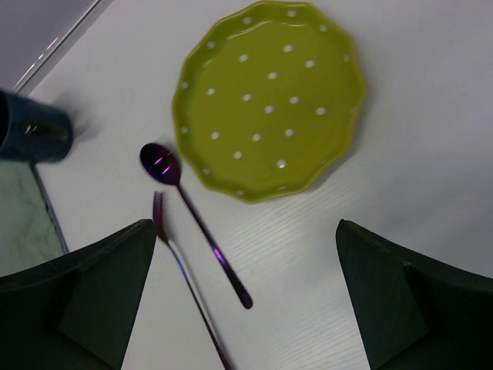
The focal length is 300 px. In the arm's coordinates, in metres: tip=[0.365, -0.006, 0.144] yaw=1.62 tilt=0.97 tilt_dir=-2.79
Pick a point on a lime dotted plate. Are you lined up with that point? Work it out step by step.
Lime dotted plate: at (269, 95)
Spot straight below the gripper: (308, 213)
Gap right in the picture ≈ -0.036 m
Gap up in the picture ≈ 0.115 m
Picture right, in the arm's axes = (cos(yaw), sin(yaw)) = (cos(1.62), sin(1.62)) = (-0.049, 0.999)
Picture up, in the arm's axes = (-sin(yaw), cos(yaw)) = (-0.999, -0.049)
Move = gap right · picture right + gap up · picture up = -0.036 · (-0.049, 0.999) + 0.115 · (-0.999, -0.049) = (-0.113, -0.042) m
Goal = tip + move = (0.365, -0.006) + (-0.113, -0.042) = (0.252, -0.048) m
Distance to move = √((-0.113)² + (-0.042)²) = 0.121 m
Lined up (within 0.02 m)? 0.121 ≥ 0.02, so no
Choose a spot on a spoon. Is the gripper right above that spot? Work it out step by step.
Spoon: at (162, 165)
Spot straight below the gripper: (308, 213)
Gap right in the picture ≈ -0.163 m
Gap up in the picture ≈ 0.052 m
Picture right, in the arm's axes = (cos(yaw), sin(yaw)) = (cos(1.62), sin(1.62)) = (-0.049, 0.999)
Picture up, in the arm's axes = (-sin(yaw), cos(yaw)) = (-0.999, -0.049)
Move = gap right · picture right + gap up · picture up = -0.163 · (-0.049, 0.999) + 0.052 · (-0.999, -0.049) = (-0.044, -0.165) m
Goal = tip + move = (0.365, -0.006) + (-0.044, -0.165) = (0.321, -0.171) m
Distance to move = √((-0.044)² + (-0.165)²) = 0.171 m
Lined up (within 0.02 m)? 0.171 ≥ 0.02, so no
